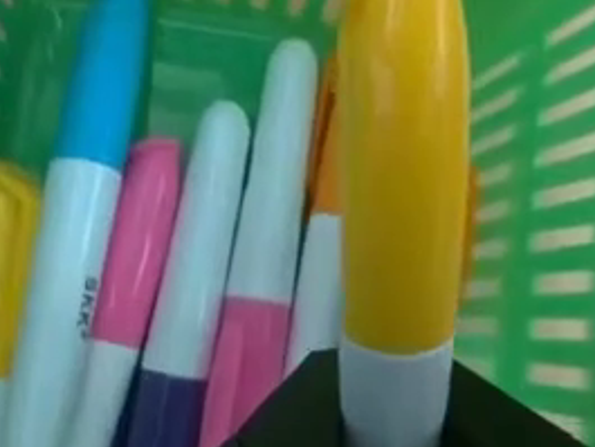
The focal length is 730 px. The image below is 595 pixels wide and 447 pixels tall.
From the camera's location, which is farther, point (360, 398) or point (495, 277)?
point (495, 277)

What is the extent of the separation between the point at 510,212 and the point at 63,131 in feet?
0.256

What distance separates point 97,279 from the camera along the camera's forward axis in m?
0.123

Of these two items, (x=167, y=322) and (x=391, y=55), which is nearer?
(x=391, y=55)

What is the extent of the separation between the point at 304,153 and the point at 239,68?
23 mm

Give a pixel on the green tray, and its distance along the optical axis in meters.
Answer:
(580,140), 0.111 meters

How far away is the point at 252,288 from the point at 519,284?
1.81 inches

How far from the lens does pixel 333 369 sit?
0.311ft

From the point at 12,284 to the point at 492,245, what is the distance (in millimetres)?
83

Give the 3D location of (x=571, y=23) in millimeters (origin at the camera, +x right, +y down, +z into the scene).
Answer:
(43, -31, 114)

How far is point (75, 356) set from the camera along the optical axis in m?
0.121

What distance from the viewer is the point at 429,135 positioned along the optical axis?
6.6 cm

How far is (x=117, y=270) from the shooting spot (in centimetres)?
12.6

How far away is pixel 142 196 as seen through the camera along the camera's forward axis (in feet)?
0.428

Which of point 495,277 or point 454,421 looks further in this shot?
point 495,277

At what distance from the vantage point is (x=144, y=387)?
12.4 cm

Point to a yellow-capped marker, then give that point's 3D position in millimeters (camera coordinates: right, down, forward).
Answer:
(396, 230), at (10, 1, 70)

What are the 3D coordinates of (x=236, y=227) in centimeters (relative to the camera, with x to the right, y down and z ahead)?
(-1.1, 0.1, 13.5)

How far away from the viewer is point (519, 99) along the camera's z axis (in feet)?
0.417
